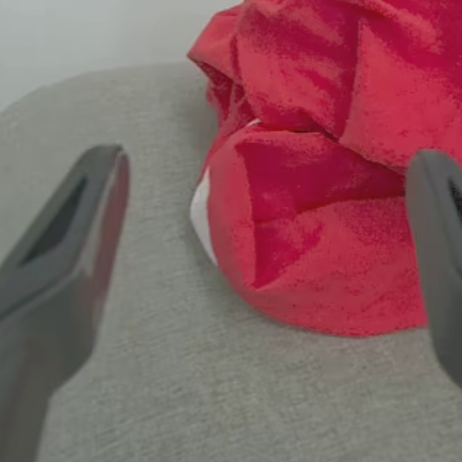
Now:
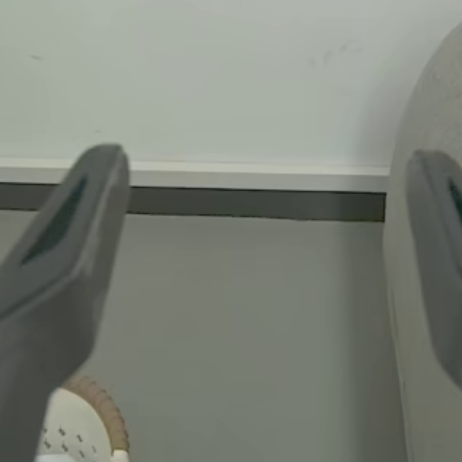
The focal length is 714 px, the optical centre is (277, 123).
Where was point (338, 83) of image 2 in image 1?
out of view
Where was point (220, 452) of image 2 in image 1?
out of view
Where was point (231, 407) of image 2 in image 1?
out of view
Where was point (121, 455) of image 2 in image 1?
out of view
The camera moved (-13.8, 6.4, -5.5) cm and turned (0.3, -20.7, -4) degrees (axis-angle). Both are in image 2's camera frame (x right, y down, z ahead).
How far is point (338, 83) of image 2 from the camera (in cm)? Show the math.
In image 1: out of view, so can't triangulate
Estimated depth ≈ 69.7 cm
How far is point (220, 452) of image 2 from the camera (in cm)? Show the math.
In image 1: out of view, so can't triangulate
Estimated depth ≈ 56.4 cm
